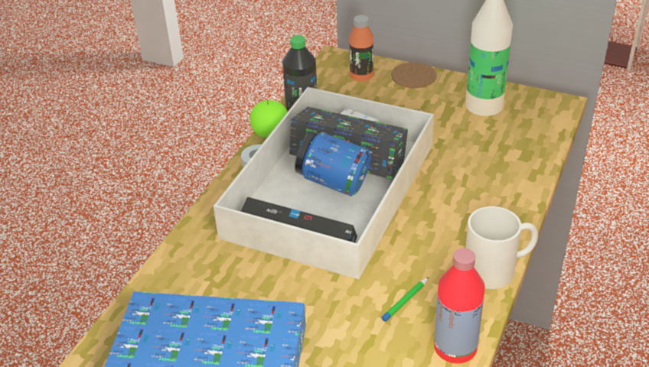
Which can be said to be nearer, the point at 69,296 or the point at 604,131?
the point at 69,296

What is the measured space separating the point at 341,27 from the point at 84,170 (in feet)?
4.328

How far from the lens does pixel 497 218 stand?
4.513 feet

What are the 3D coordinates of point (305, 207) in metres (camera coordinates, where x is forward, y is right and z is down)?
(1.532, -0.033, 0.043)

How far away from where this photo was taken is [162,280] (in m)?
1.410

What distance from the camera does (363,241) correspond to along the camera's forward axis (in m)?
1.372

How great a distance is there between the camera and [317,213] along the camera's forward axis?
151.8 cm

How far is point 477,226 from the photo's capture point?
4.536 ft

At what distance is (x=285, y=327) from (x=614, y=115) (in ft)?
7.231

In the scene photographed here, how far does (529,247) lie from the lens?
138.5cm

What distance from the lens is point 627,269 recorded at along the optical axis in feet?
8.274

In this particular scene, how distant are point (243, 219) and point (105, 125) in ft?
6.197

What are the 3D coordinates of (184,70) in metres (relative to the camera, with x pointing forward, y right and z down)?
(3.438, -0.558, -0.451)

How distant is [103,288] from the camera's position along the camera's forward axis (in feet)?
8.321

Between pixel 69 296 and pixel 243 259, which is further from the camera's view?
pixel 69 296

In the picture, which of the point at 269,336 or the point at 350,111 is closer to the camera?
the point at 269,336

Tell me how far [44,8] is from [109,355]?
3.007 m
